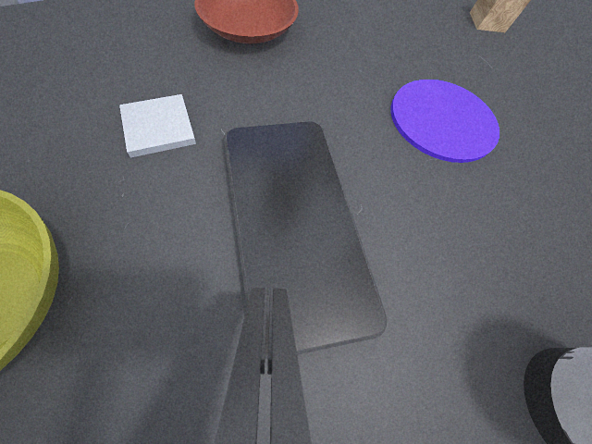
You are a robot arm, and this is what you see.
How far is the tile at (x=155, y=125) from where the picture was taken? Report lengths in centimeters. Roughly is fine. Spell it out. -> nineteen centimetres
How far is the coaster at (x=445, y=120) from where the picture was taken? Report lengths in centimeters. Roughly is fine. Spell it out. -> twenty-three centimetres
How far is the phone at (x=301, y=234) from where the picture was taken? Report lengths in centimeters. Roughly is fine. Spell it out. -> seventeen centimetres
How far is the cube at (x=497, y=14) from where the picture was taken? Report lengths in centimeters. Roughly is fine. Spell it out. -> twenty-nine centimetres
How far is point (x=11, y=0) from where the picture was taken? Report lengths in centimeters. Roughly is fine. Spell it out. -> one hundred seventeen centimetres
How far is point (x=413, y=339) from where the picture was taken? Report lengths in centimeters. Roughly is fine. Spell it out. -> sixteen centimetres
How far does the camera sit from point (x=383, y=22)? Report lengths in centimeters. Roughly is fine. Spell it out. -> twenty-nine centimetres
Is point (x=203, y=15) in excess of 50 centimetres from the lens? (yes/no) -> no
